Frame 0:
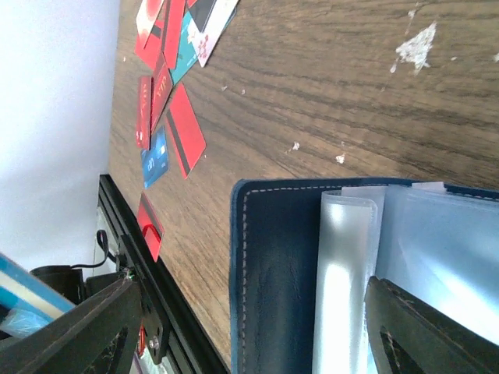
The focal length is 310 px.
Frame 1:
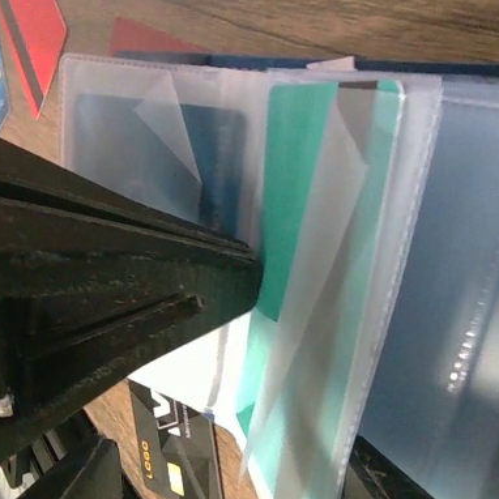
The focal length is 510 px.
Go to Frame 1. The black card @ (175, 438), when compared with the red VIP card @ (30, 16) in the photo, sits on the right.
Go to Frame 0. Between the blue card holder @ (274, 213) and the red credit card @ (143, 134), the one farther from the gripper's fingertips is the red credit card.
